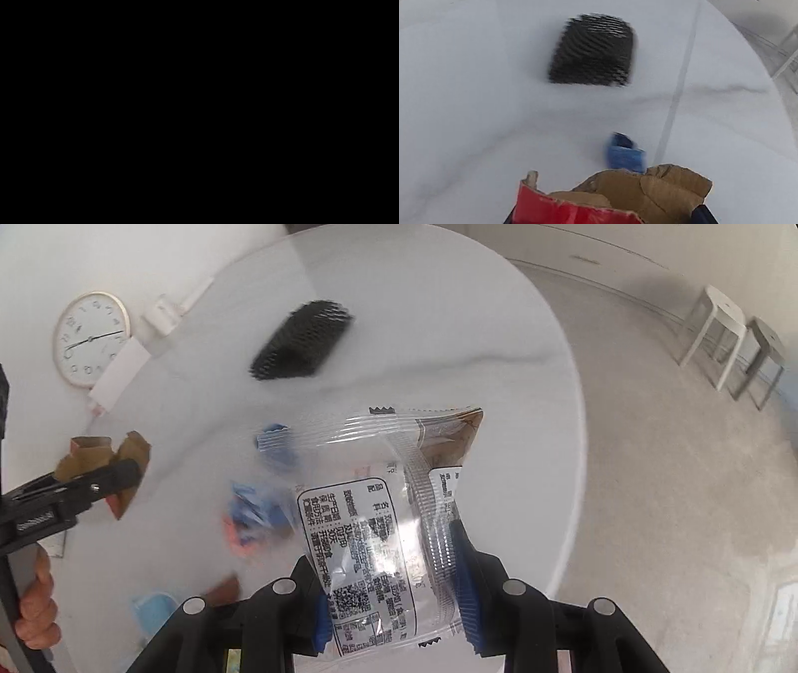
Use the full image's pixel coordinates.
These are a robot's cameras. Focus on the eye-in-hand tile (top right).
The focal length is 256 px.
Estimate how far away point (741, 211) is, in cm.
28.2
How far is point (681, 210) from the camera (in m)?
0.107
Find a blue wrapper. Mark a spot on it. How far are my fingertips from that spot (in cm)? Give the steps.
Where the fingertips would meet: pixel (610, 214), depth: about 13.1 cm
Blue wrapper: pixel (625, 155), depth: about 27.9 cm
Ahead = object depth - fingertip depth = 27.9 - 13.1 = 14.8 cm
Right of the fingertips: about 1.6 cm
Down from the fingertips: about -2.6 cm
Total distance = sqrt(ahead^2 + right^2 + down^2) = sqrt(14.8^2 + 1.6^2 + (-2.6)^2) = 15.1 cm
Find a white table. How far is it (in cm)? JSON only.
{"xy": [448, 124], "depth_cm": 28.2}
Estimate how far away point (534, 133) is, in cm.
29.3
